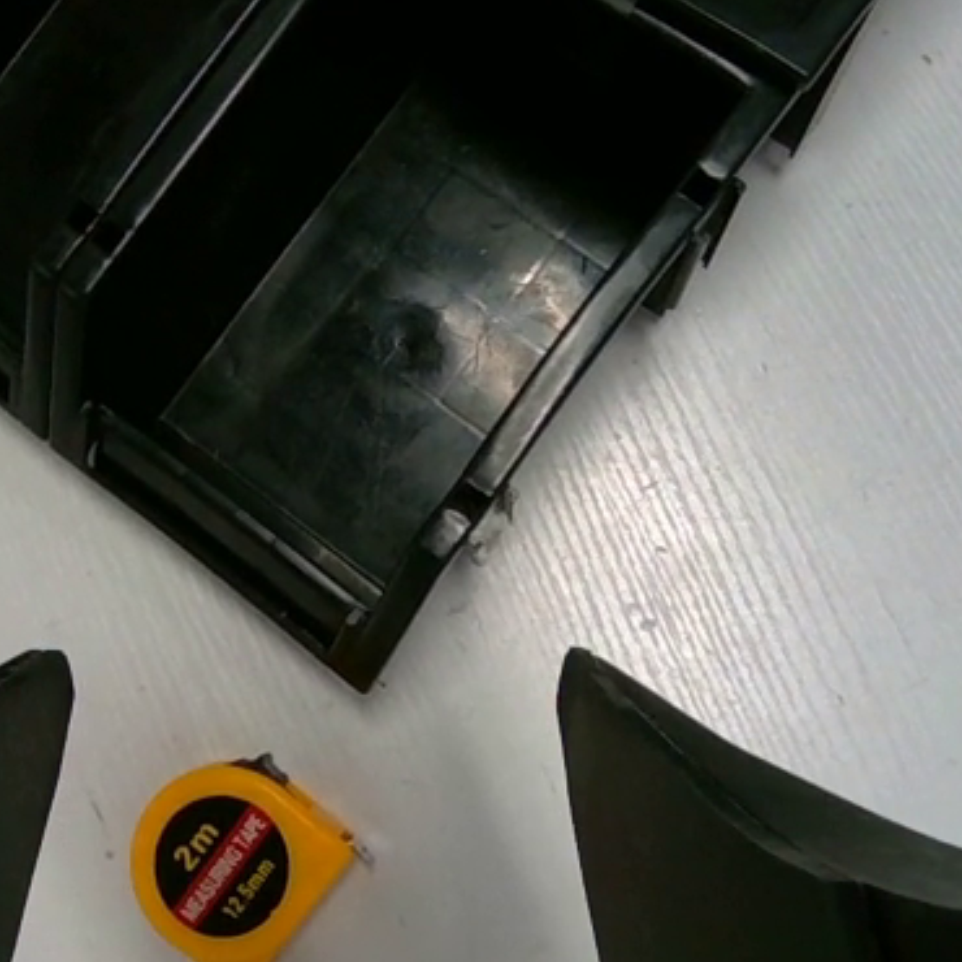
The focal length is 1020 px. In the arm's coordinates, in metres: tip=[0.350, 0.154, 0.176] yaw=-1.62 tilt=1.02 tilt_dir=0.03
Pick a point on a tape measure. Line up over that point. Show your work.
Tape measure: at (245, 872)
Spot straight below the gripper: (404, 690)
Gap right in the picture: about -0.043 m
Gap up in the picture: about -0.052 m
Picture right, in the arm's axes = (cos(yaw), sin(yaw)) = (cos(-1.62), sin(-1.62)) = (-0.049, -0.999)
Picture up, in the arm's axes = (-sin(yaw), cos(yaw)) = (0.999, -0.049)
Move = gap right * picture right + gap up * picture up = -0.043 * (-0.049, -0.999) + (-0.052) * (0.999, -0.049) = (-0.050, 0.046) m
New position = tip + move = (0.350, 0.154) + (-0.050, 0.046) = (0.300, 0.200) m
Distance to move = sqrt((-0.050)^2 + 0.046^2) = 0.068 m
Already lined up (within 0.02 m)? 0.068 >= 0.02, so no
